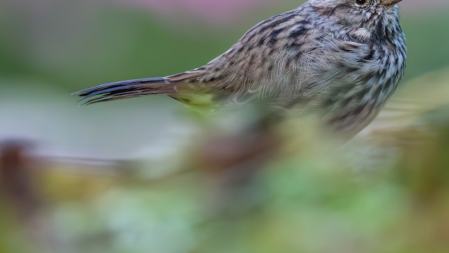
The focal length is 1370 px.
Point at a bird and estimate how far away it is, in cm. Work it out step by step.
Pixel: (300, 60)
Opposite edges: (84, 102), (404, 37)
Span in the image = √((404 − 84)² + (102 − 37)²) = 327 px
Actual span ≈ 12.3 cm
Depth = focal length × actual span ÷ span in the image = 1370 × 12.3 ÷ 327 = 51.5 cm
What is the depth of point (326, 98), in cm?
49.6
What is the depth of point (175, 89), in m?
0.500
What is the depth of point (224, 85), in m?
0.512
